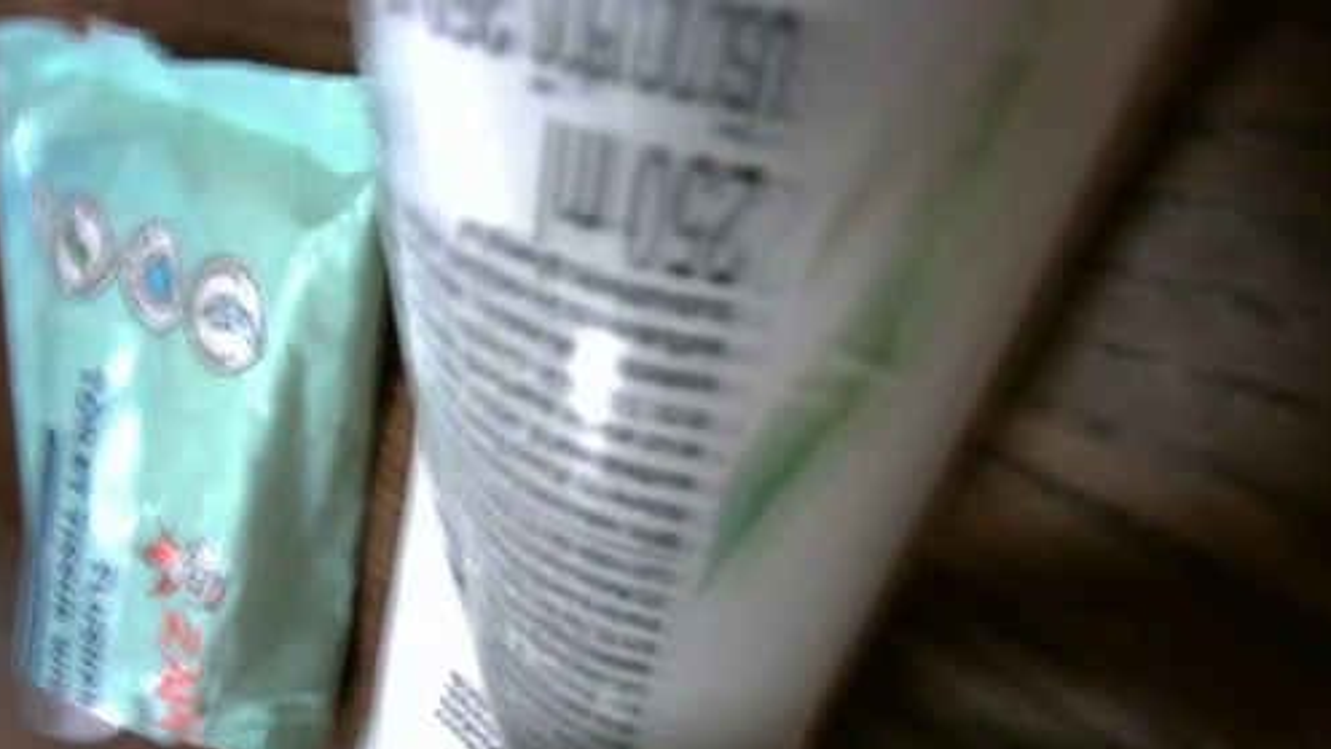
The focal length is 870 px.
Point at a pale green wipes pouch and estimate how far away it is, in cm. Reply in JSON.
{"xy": [183, 170], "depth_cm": 11.1}
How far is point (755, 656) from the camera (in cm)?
6.7
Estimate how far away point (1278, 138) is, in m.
0.061
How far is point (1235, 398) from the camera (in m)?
0.067
